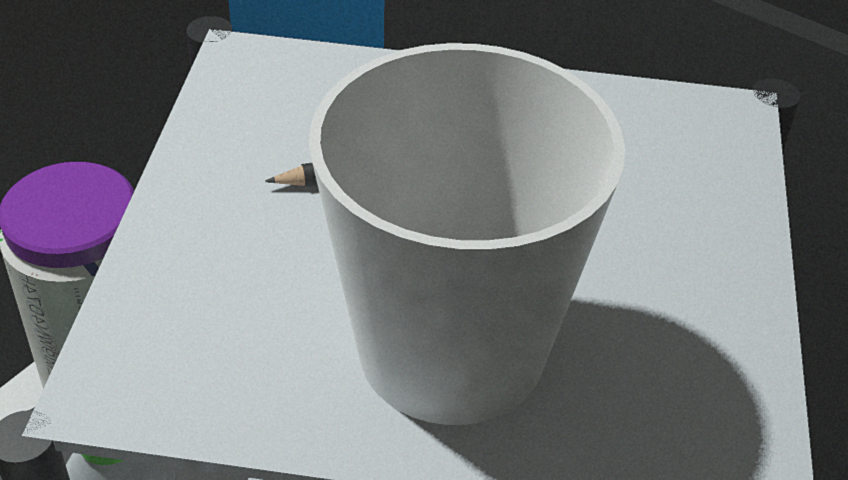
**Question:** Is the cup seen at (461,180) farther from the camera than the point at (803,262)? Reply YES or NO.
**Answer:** NO.

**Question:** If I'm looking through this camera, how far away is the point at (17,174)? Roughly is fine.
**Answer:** 7 feet.

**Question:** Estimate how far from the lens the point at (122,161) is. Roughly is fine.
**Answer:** 7 feet.

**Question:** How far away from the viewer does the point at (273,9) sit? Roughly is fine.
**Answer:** 7 feet.

